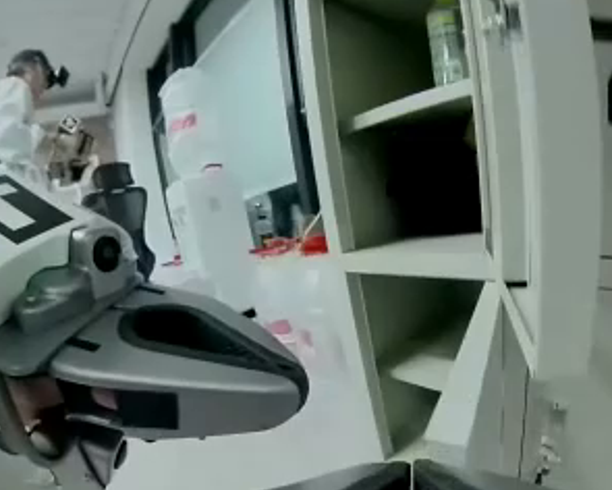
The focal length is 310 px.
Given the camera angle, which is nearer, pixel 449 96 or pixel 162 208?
pixel 449 96

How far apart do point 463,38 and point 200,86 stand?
4.862 ft

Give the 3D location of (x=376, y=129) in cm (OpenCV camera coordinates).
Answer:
(11.4, -20.5, 54.2)

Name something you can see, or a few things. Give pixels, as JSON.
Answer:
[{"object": "tall locker door", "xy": [548, 144]}]

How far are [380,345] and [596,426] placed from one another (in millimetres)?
392

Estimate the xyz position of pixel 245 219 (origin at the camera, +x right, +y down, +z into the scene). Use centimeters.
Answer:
(-30.2, -13.1, 165.6)

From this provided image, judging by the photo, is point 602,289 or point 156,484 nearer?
point 602,289

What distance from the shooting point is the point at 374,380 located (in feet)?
1.78

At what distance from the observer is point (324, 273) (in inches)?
36.07

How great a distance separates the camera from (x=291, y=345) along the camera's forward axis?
43.64 inches

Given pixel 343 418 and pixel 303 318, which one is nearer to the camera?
pixel 343 418

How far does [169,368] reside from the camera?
0.12 m

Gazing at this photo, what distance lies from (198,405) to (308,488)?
6.0 cm

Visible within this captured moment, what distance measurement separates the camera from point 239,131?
7.610 ft

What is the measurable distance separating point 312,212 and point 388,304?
4.023 feet

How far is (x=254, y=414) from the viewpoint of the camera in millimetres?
124

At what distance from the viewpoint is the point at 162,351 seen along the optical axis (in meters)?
0.13

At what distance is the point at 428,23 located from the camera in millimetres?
449
